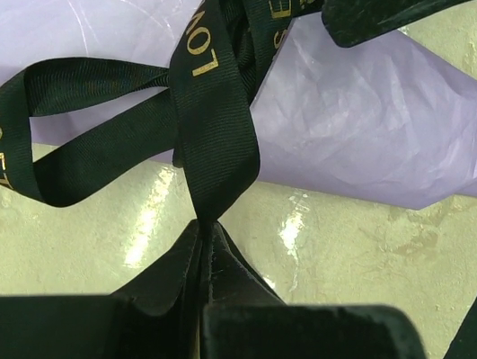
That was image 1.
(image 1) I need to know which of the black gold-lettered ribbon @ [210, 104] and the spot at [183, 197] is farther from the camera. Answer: Comparing how far the black gold-lettered ribbon @ [210, 104] and the spot at [183, 197] are from the camera, the farther is the spot at [183, 197].
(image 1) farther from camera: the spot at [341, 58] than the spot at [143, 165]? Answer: Nope.
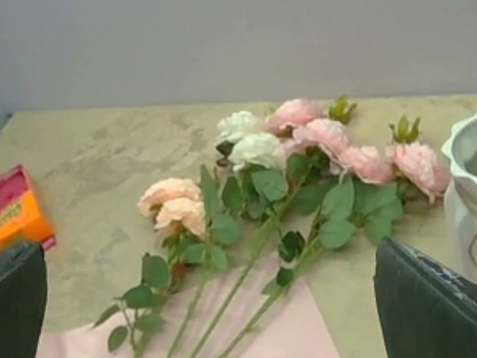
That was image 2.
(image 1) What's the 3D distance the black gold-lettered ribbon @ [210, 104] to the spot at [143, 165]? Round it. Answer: The straight-line distance between the black gold-lettered ribbon @ [210, 104] and the spot at [143, 165] is 10 cm.
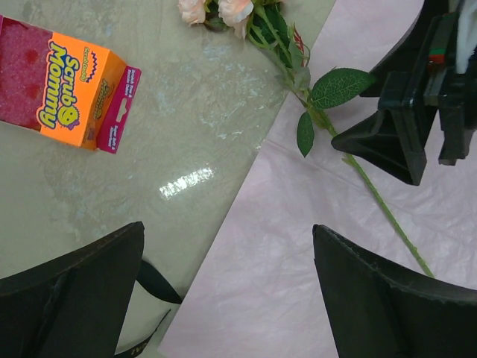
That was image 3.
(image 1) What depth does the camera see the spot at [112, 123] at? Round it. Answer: The spot at [112, 123] is at a depth of 14 cm.
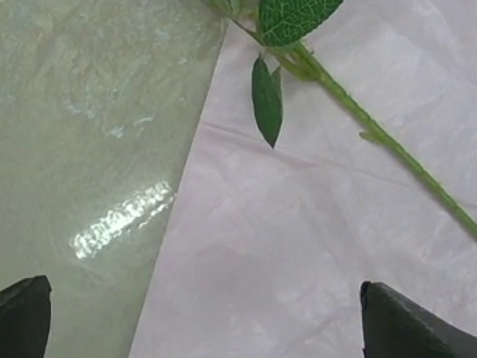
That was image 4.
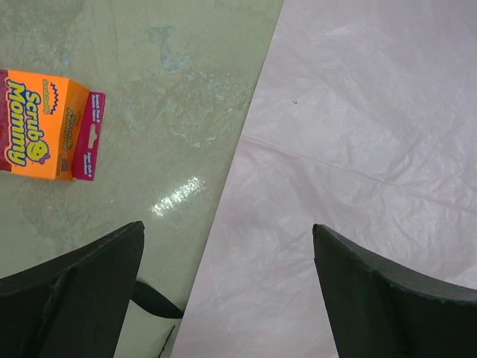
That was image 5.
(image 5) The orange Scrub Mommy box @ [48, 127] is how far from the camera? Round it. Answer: The camera depth at the orange Scrub Mommy box @ [48, 127] is 29 cm.
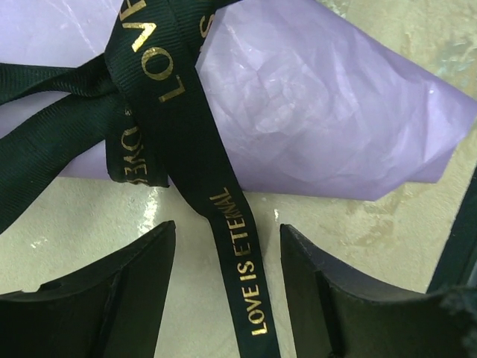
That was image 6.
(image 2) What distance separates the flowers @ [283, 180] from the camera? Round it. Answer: The photo places the flowers @ [283, 180] at a depth of 71 cm.
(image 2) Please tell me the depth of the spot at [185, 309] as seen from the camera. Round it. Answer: The spot at [185, 309] is at a depth of 69 cm.
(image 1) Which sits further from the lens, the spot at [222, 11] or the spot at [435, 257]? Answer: Comparing the spot at [222, 11] and the spot at [435, 257], the more distant object is the spot at [435, 257].
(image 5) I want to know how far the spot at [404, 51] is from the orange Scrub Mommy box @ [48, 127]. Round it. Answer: The spot at [404, 51] and the orange Scrub Mommy box @ [48, 127] sit about 39 cm from each other.
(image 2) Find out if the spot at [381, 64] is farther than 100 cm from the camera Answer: Nope.
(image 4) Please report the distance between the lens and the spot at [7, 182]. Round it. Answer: The estimated depth of the spot at [7, 182] from the camera is 32 cm.
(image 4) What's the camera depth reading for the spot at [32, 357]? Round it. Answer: The spot at [32, 357] is at a depth of 13 cm.
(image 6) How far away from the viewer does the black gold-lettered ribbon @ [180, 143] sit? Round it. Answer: Measured from the camera, the black gold-lettered ribbon @ [180, 143] is 11 cm away.
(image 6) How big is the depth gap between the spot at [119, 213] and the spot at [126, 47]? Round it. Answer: Along the optical axis, the spot at [119, 213] is offset behind the spot at [126, 47] by 7 cm.
